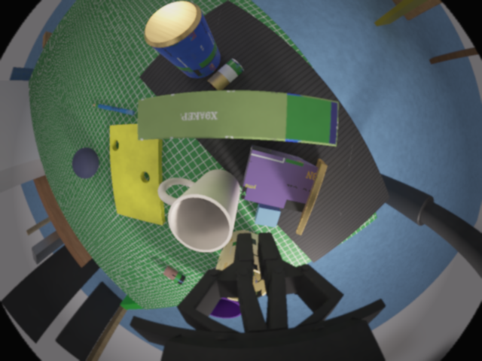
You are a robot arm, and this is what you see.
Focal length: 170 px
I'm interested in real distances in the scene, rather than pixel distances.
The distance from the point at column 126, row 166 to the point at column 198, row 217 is 17.4 centimeters.
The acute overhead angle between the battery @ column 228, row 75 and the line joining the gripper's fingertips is 43°.
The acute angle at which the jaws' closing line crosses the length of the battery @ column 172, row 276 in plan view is 37°.
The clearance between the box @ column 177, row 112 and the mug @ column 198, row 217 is 5.4 centimeters.
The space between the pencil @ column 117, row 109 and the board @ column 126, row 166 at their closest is 1.7 centimeters.
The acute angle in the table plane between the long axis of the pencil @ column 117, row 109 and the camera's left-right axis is 18°.
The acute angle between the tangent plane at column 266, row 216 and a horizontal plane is 0°.
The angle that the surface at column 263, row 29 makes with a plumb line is 90°.
